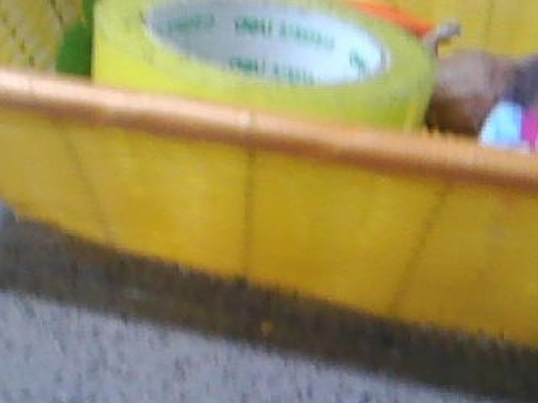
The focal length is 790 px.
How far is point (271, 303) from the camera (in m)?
0.24
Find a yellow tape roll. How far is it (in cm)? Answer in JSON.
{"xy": [300, 55], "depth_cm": 29.9}
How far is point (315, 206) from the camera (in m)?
0.19
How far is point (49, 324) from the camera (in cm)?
21.9
